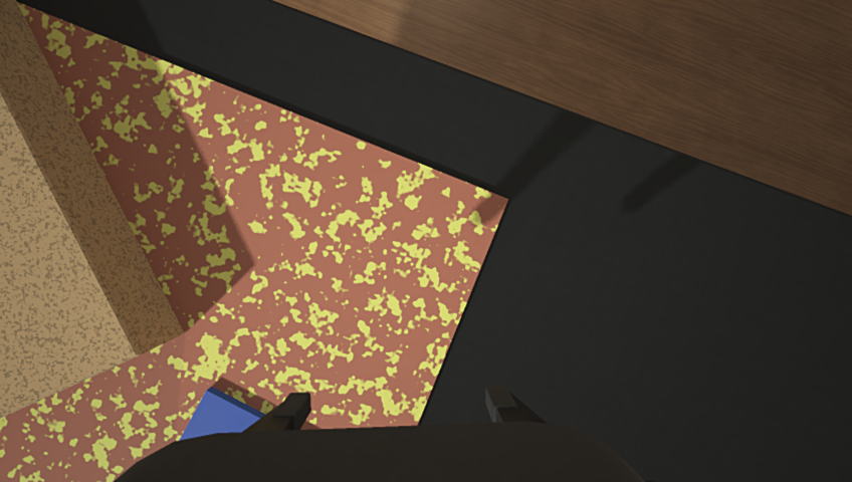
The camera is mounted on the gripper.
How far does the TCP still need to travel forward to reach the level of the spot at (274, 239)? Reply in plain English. 2.2 in or so.
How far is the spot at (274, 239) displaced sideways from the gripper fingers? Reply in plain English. Roughly 2.6 in to the left.
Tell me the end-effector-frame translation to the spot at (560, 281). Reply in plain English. 3.2 in to the right, 1.3 in up and 2.4 in forward in the hand's frame.
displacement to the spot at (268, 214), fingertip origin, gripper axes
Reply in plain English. Looks like 2.7 in to the left, 2.6 in up and 2.2 in forward.
